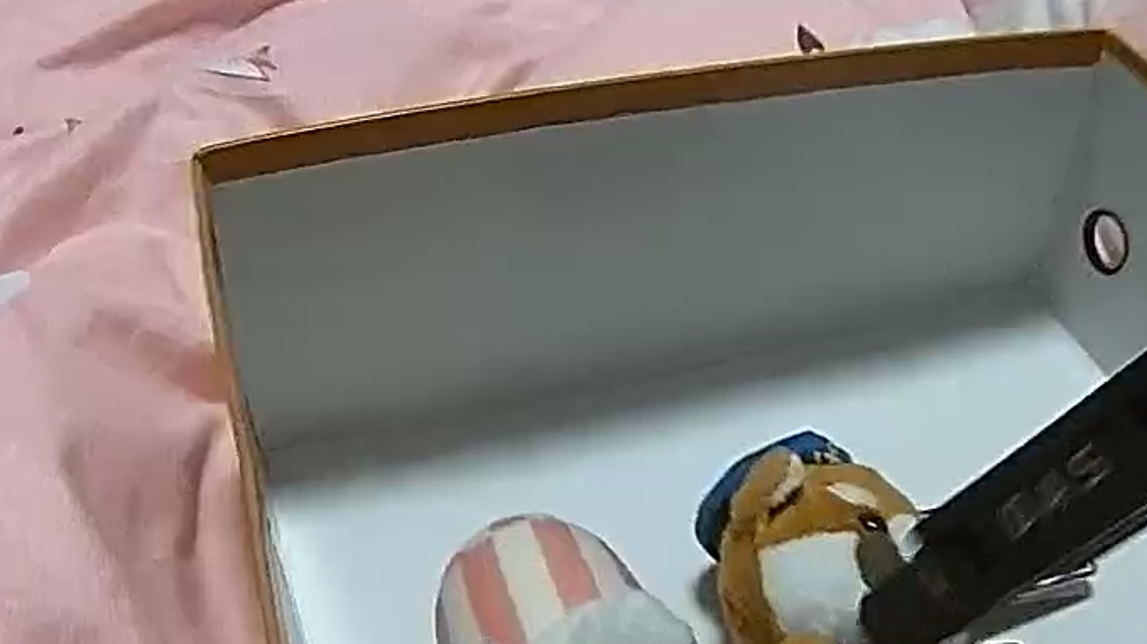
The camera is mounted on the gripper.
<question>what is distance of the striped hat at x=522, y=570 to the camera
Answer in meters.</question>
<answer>It's roughly 0.286 m from the lens.</answer>
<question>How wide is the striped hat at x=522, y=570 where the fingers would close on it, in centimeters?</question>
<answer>4.4 cm or so.</answer>
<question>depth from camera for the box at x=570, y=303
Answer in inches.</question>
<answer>Close to 14.9 in.</answer>
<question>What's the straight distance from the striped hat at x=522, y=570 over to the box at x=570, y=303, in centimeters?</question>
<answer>They're about 11.5 cm apart.</answer>
